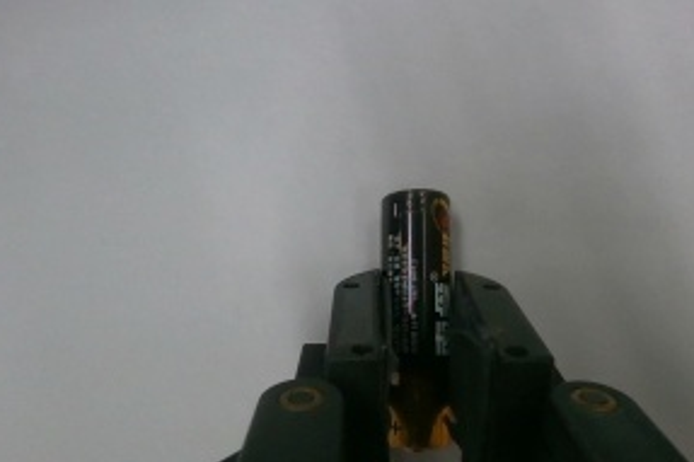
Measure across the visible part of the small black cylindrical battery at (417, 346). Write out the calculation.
Real size: about 4.5 cm
Endpoints: (417, 189), (417, 448)
Size in the image = 448 - 189 = 259 px
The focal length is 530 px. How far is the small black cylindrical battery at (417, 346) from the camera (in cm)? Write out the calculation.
Distance = focal length * real size / size in the image = 530 * 4.5 / 259 = 9.2 cm
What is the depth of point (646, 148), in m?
0.118
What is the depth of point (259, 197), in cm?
11.7
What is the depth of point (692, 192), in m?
0.117
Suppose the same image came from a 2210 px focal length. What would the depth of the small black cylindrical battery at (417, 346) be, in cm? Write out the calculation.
Distance = focal length * real size / size in the image = 2210 * 4.5 / 259 = 38.4 cm
